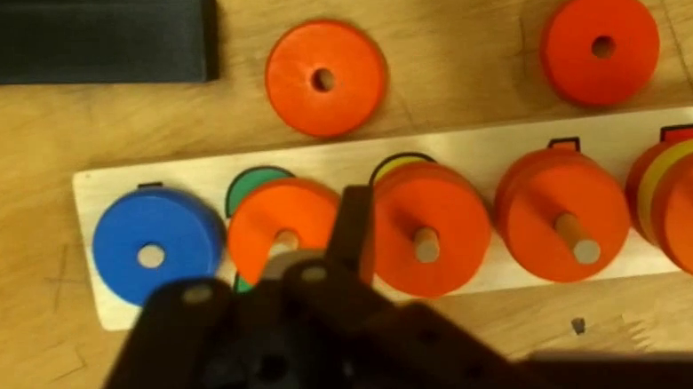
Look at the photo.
The Euclidean distance from the orange circle located at <546, 191> to the pale peg board located at <472, 147> measures three centimetres.
In reality, the orange circle located at <546, 191> is four centimetres wide.
From the lens, the orange circle located at <546, 191> is about nineteen centimetres away.
From the lens, the blue disc located at <152, 226> is about twenty centimetres away.
